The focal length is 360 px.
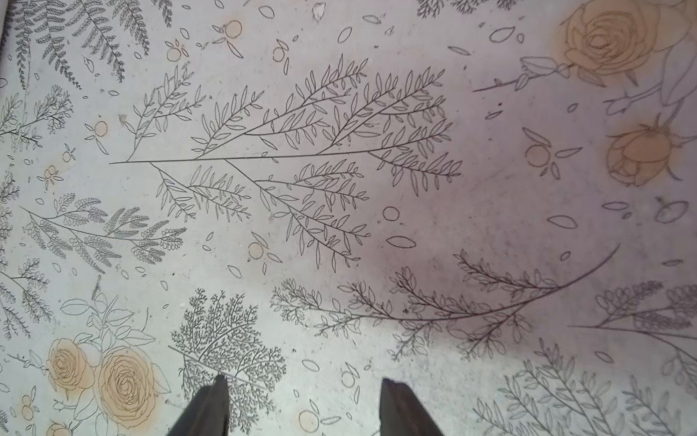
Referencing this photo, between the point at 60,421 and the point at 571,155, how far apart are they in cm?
27.3

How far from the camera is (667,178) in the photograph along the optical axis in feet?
0.45

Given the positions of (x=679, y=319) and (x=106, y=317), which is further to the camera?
(x=106, y=317)

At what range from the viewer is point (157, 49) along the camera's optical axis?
6.67 inches

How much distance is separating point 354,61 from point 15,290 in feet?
0.74

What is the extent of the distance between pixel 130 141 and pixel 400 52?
5.44 inches

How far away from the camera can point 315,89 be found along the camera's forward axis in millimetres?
156

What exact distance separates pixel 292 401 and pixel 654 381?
130 mm

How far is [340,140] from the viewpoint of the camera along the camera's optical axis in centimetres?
15.4

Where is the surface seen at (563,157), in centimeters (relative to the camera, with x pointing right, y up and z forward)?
(7.5, 2.0, 14.1)

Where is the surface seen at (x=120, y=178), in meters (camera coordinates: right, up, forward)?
(-0.121, 0.019, 0.175)

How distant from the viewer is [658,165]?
0.14 meters

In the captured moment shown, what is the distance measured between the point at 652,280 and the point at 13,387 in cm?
31.1

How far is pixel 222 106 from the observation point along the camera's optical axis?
0.16 metres

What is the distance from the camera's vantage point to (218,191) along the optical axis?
0.17 metres

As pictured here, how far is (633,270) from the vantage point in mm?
138

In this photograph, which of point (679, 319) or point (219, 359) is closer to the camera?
point (679, 319)

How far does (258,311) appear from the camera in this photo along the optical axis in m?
0.16

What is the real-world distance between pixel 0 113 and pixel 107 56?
8.5 cm

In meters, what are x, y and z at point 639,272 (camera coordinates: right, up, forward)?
(0.096, -0.017, 0.138)

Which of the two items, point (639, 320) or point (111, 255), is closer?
point (639, 320)
